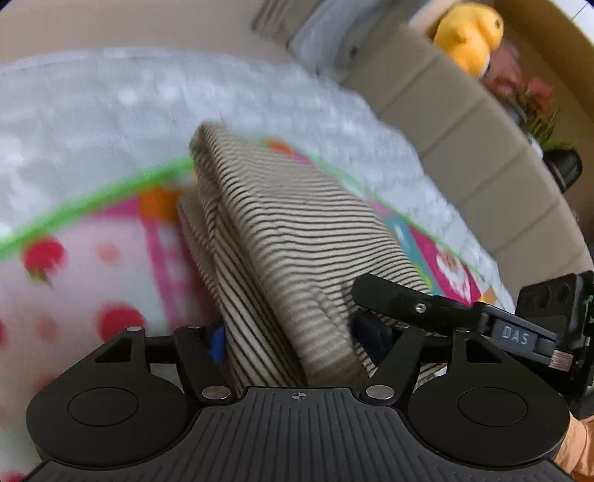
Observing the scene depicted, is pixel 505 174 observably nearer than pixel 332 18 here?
Yes

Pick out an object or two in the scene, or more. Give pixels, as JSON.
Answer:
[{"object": "folded beige black-striped knit garment", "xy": [297, 237]}]

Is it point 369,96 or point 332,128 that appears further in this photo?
point 369,96

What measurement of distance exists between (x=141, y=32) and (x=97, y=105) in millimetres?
678

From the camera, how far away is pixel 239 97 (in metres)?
0.360

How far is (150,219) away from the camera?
0.601 ft

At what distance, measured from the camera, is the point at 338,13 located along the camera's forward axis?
3.507 feet

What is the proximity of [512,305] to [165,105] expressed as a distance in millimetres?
979

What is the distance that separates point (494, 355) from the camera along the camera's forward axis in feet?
0.222

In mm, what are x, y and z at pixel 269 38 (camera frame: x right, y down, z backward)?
(-150, -1110, -1192)

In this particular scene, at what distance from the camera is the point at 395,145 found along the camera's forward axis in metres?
0.684

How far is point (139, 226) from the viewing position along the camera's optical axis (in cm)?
17.5

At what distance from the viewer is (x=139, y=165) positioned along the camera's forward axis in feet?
0.681

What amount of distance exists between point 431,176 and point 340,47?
102.0cm

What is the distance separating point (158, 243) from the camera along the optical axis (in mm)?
178

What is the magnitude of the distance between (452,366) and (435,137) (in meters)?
0.817

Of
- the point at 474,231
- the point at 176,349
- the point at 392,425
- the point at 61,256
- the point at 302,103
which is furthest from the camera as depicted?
the point at 474,231

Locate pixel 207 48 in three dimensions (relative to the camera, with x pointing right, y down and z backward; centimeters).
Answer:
(-29.8, -65.4, -71.8)
